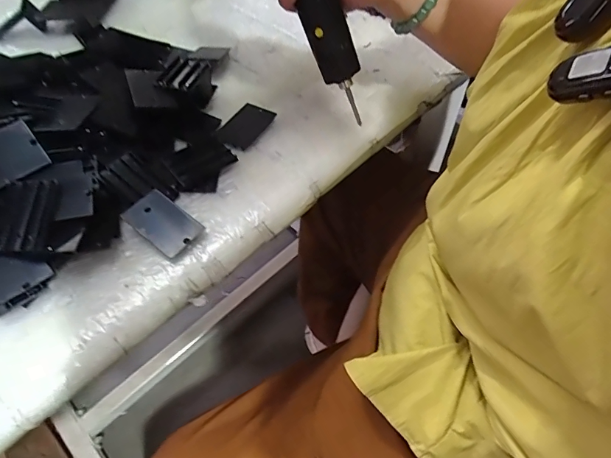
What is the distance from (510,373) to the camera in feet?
0.806

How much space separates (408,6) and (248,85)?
0.172 metres

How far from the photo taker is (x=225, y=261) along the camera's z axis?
1.052ft

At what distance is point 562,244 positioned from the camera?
17.2cm

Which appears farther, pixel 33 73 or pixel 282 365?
pixel 282 365

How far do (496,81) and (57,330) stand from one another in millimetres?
319

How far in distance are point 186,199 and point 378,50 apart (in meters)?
0.286

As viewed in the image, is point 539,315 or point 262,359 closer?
point 539,315

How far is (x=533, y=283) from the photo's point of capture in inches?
7.17

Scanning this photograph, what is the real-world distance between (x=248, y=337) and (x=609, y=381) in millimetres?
964

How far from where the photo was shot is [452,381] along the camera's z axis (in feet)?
1.061

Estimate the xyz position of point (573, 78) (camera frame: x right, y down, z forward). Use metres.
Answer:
(0.099, -0.056, 0.157)

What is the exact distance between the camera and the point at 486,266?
21.2cm

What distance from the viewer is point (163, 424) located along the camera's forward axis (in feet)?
3.191

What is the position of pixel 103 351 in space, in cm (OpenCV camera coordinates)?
(-13.6, 8.3, 27.9)

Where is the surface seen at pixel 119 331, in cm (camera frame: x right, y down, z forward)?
(-12.8, 7.0, 28.4)

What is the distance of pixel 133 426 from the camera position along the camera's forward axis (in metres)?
0.974

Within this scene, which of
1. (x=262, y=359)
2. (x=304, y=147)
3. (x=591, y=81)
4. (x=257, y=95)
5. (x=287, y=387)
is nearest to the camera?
(x=591, y=81)

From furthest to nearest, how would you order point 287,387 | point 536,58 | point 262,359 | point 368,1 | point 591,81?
point 262,359, point 287,387, point 368,1, point 536,58, point 591,81

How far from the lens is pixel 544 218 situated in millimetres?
174

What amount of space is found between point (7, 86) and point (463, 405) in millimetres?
436

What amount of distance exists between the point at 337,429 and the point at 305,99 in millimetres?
325

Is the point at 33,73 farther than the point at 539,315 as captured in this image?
Yes
